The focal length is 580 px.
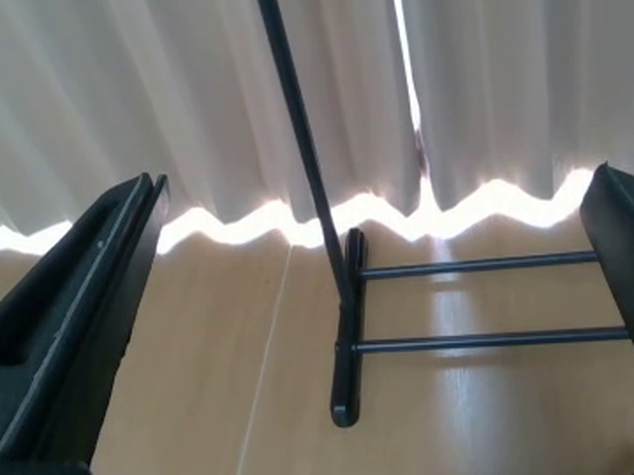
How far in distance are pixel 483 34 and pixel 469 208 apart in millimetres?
354

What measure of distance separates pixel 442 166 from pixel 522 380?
1.375ft

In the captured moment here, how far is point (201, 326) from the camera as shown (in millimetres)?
1110

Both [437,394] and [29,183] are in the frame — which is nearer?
[437,394]

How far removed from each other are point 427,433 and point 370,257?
0.386 m

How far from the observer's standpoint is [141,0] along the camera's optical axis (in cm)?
94.9

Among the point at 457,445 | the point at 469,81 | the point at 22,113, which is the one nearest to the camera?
the point at 457,445

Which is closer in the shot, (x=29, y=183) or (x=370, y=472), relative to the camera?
(x=370, y=472)

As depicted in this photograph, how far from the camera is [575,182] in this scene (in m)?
1.101

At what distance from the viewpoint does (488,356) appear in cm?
91.8

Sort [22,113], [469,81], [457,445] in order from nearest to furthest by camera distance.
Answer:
[457,445] → [469,81] → [22,113]

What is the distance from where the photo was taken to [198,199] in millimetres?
1284

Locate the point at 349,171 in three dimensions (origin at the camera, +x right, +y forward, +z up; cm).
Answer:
(6.5, 117.3, 13.6)

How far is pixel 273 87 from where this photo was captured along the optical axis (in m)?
1.010

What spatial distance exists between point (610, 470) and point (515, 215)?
50.7 cm

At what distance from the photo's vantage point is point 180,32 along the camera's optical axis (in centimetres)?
99.2

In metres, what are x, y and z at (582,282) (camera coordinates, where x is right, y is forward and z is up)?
(0.452, 0.978, -0.076)

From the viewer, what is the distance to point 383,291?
1071 mm

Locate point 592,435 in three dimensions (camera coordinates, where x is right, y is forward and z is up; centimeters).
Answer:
(37.7, 79.1, -27.1)

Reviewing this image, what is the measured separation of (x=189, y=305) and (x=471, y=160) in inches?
24.32

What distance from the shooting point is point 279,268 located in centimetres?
116.9

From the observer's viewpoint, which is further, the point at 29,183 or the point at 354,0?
the point at 29,183

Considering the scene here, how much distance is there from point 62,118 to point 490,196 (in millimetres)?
870
